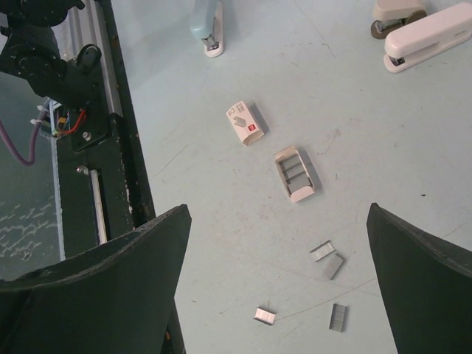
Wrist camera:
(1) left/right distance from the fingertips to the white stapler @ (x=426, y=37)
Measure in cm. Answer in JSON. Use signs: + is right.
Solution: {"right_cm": 16.5}
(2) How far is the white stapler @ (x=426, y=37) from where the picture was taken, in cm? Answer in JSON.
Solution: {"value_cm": 35.2}
